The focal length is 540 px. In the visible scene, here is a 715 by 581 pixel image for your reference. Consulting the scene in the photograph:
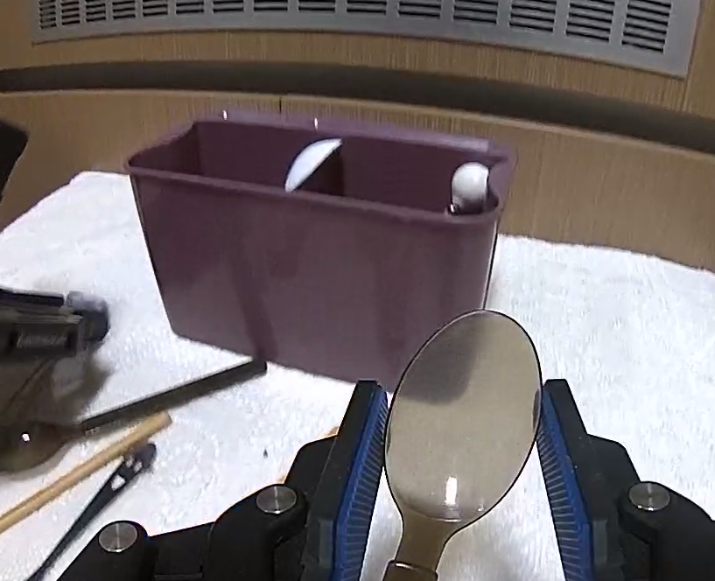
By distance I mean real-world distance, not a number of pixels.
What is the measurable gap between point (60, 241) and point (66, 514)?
255 millimetres

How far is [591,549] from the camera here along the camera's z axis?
0.219 ft

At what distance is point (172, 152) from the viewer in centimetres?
28.2

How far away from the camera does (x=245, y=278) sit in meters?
0.257

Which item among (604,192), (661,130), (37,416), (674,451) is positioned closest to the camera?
(674,451)

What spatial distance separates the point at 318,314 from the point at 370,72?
7.79 inches

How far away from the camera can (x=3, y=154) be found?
18.8cm

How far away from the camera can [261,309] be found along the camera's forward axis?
266 millimetres

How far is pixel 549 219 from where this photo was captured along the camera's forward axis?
37.4 cm

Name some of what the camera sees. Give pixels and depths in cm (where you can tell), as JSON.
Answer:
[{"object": "clear spoon", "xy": [19, 448]}, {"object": "white towel", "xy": [641, 330], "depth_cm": 29.5}, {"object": "purple two-compartment utensil holder", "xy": [325, 251], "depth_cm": 23.0}, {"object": "black chopstick", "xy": [177, 395], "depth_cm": 26.5}, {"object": "metal spoon", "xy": [461, 435], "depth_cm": 12.1}, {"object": "black spoon", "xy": [54, 557], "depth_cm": 18.7}]

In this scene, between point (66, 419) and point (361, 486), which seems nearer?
point (361, 486)

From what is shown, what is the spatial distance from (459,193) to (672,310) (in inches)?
6.94

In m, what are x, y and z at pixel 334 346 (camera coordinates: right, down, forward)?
(-0.011, 0.027, 0.262)

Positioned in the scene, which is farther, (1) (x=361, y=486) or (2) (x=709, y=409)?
(2) (x=709, y=409)

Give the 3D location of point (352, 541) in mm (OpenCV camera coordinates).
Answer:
(-2, 40, 81)

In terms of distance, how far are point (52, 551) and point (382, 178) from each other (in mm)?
248

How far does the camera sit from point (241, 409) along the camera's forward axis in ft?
0.856

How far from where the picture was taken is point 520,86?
33.1 cm
